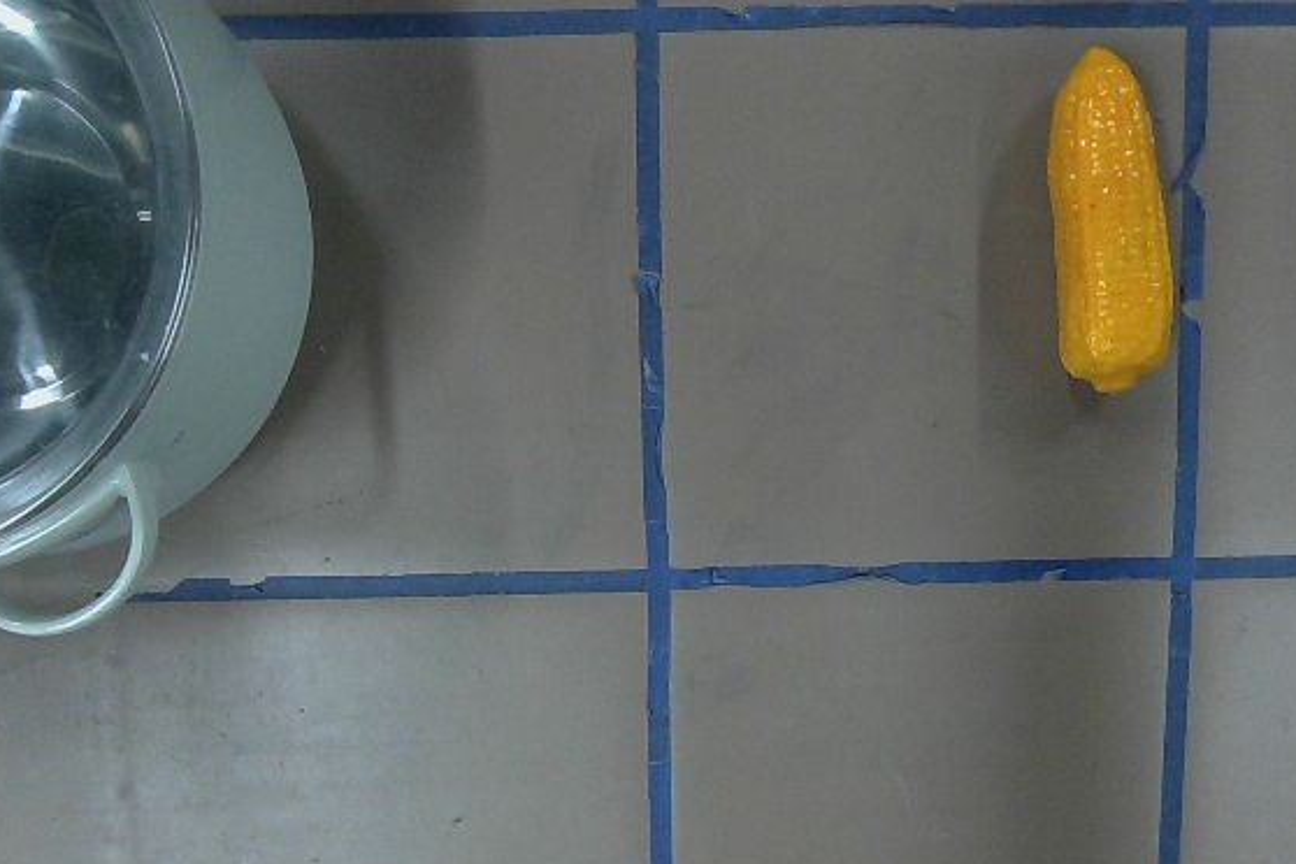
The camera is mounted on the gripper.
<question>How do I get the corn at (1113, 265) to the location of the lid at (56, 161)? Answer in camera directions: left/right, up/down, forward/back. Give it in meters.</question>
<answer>Left: 0.414 m, up: 0.037 m, back: 0.015 m</answer>
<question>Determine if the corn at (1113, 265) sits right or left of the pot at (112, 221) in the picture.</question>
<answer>Right</answer>
